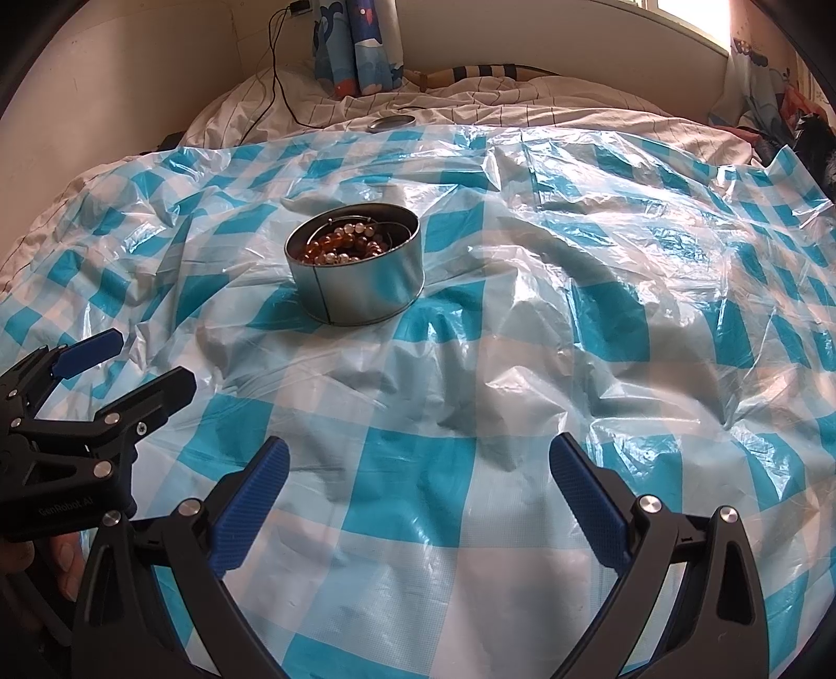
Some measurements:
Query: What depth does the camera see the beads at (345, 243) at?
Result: 231 millimetres
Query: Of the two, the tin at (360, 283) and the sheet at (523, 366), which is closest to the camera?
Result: The sheet
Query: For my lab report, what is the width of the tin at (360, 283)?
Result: 91 millimetres
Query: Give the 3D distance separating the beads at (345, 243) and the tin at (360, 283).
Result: 56 millimetres
